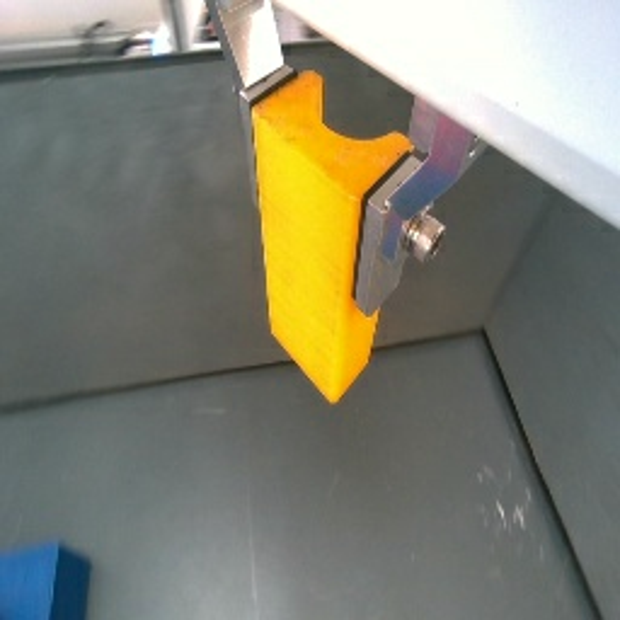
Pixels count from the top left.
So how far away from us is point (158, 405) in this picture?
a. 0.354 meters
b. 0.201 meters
a
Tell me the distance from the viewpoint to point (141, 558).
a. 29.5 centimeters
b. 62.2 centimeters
a
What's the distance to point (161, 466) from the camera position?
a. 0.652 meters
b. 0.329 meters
b
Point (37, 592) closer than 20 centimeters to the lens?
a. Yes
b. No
b
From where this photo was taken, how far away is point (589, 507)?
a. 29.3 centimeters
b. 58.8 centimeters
a
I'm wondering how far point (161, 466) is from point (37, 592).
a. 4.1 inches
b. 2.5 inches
a
